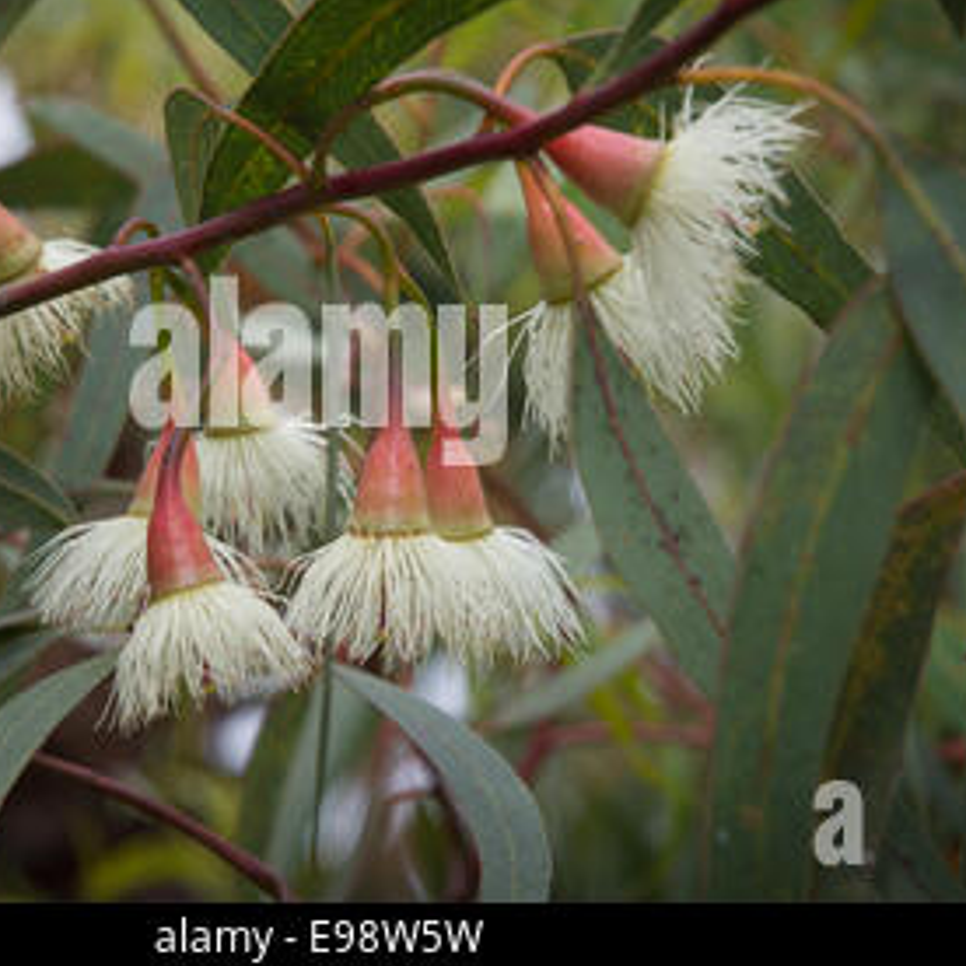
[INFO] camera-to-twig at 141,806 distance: 35 centimeters
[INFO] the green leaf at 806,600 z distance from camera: 25 centimeters
